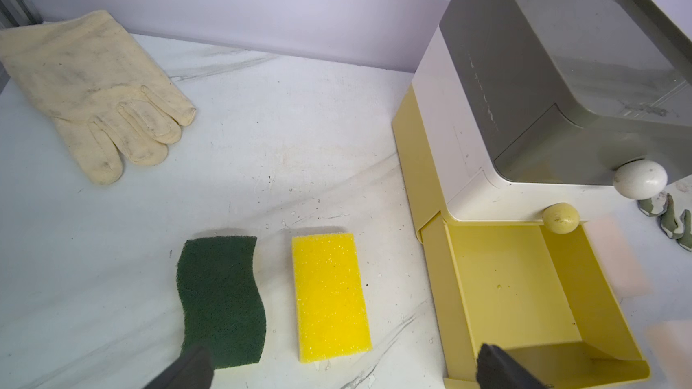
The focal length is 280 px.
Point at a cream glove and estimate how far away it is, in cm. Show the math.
Location: (81, 69)
Edge pixels: (50, 116), (141, 47)
Span in pixels = √((141 - 50)² + (116 - 47)²) = 114 px
True span ≈ 13.6 cm
Distance = focal length · true span / span in pixels = 280 · 13.6 / 114 = 33.4 cm
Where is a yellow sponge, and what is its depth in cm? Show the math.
Location: (333, 332)
Edge pixels: (296, 299), (363, 294)
Span in pixels = √((363 - 296)² + (299 - 294)²) = 67 px
True span ≈ 6.7 cm
Distance = focal length · true span / span in pixels = 280 · 6.7 / 67 = 28.0 cm
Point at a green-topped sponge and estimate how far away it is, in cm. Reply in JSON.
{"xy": [217, 286], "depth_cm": 25.5}
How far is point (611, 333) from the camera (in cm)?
30.6
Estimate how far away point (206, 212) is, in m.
0.30
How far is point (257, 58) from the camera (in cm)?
42.7
